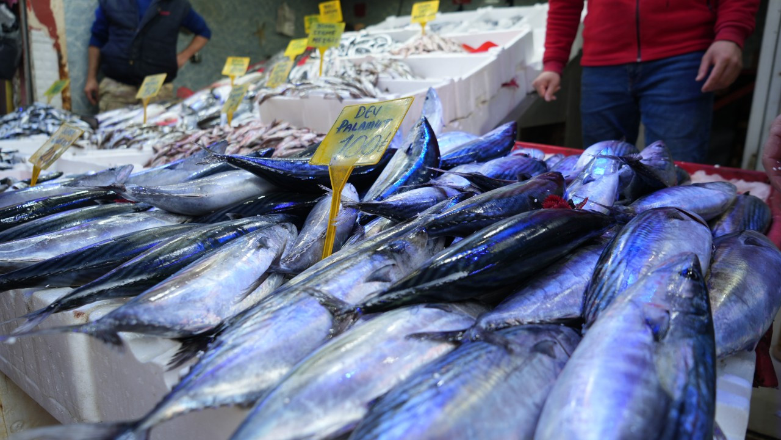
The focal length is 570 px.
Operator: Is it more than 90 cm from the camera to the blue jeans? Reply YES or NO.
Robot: YES
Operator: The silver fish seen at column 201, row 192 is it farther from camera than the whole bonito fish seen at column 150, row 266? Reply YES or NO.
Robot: YES
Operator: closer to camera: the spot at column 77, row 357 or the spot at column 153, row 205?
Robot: spot at column 77, row 357
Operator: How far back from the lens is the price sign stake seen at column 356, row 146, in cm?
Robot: 87.5
